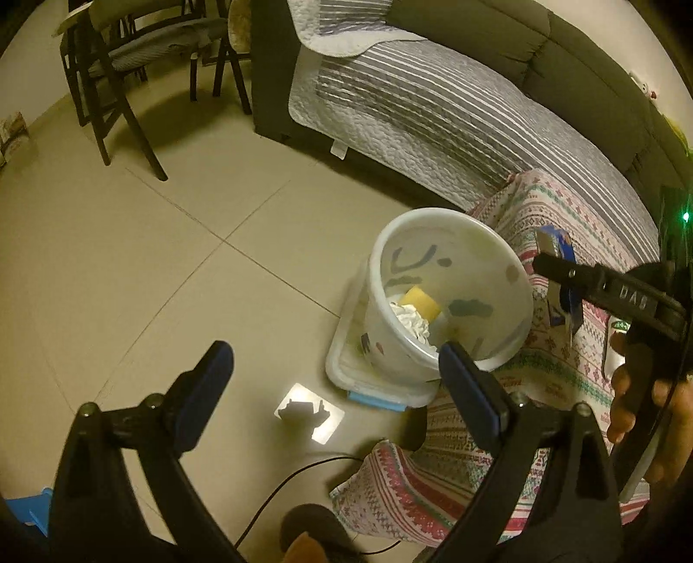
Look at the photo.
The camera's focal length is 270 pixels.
Prompt: Report the depth value at the bucket @ [451, 243]. (in centimetres) Return JSON.
Response: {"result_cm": 31.8}

Prompt: Let me know the depth of point [290, 435]. (in centimetres) Return JSON.
Response: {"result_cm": 40.6}

Prompt: The striped grey quilt @ [433, 100] is further than point [501, 340] by how much? (in centimetres) Return JSON.
Response: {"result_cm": 18.4}

Prompt: Report the depth value at point [493, 199]. (in centimetres) Return JSON.
Response: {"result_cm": 46.5}

Prompt: Tell me which of point [376, 51] and point [495, 306] sits nearer to the lens. Return JSON.
Response: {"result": "point [495, 306]"}

Prompt: Quick sanity check: point [138, 356] more than 17 cm out from the camera? Return JSON.
Response: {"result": true}

Prompt: Between the striped grey quilt @ [433, 100] and point [495, 306], what's the distance? (in centimetres) Return JSON.
Response: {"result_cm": 41.3}

Prompt: point [344, 486] further than 60 cm from cam
Return JSON.
Response: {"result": false}

